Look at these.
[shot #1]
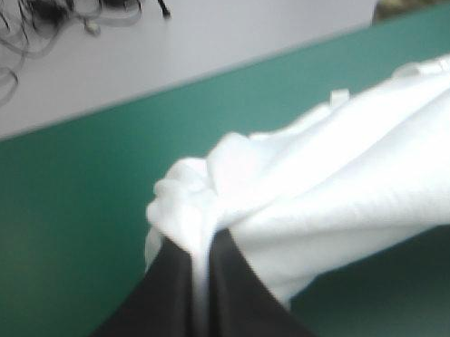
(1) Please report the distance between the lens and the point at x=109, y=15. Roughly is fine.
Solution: 174cm
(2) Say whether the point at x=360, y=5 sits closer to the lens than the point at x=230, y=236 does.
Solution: no
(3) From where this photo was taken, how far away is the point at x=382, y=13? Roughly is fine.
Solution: 121cm
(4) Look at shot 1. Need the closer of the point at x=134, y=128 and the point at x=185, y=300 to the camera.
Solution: the point at x=185, y=300
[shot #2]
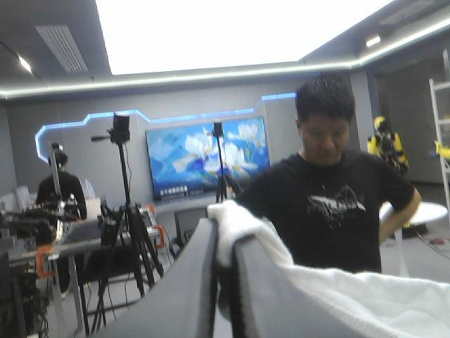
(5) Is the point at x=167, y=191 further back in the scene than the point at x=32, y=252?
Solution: yes
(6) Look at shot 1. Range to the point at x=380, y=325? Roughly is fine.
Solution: 34cm
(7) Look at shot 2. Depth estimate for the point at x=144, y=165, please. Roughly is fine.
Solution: 426cm
